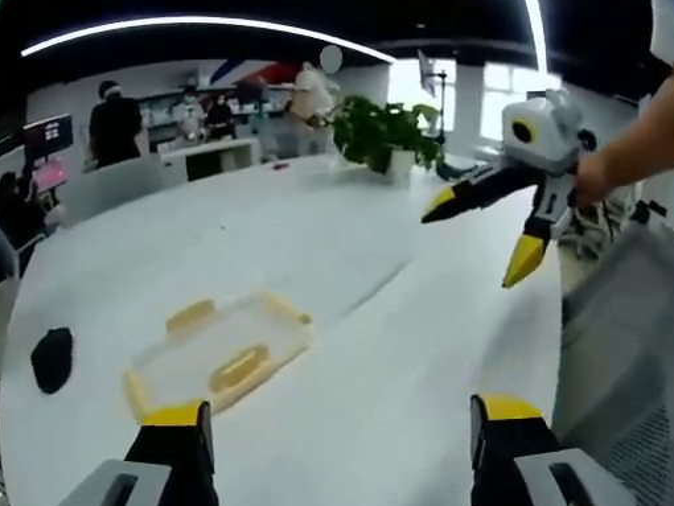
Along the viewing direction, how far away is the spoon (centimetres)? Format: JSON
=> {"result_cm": null}
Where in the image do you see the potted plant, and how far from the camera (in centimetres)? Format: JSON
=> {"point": [381, 132], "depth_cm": 75.4}
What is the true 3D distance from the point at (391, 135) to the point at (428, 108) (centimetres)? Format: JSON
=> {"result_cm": 19.1}
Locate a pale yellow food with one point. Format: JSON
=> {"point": null}
